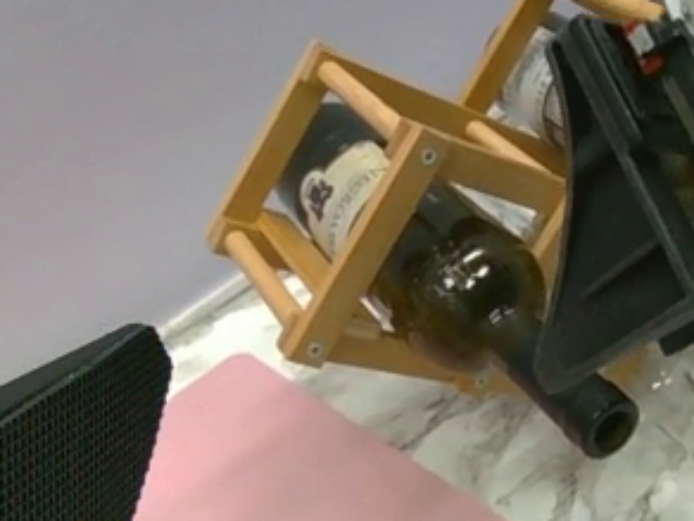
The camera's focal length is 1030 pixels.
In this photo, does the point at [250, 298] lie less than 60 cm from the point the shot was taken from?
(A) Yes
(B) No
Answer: B
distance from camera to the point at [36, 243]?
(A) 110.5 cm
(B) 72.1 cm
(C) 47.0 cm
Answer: B
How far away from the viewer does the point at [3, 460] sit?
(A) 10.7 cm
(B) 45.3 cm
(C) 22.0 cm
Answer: A
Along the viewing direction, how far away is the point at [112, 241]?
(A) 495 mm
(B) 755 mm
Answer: B
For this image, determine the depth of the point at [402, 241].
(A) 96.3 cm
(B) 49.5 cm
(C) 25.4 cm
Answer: B
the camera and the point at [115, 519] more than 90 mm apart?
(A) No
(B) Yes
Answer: B
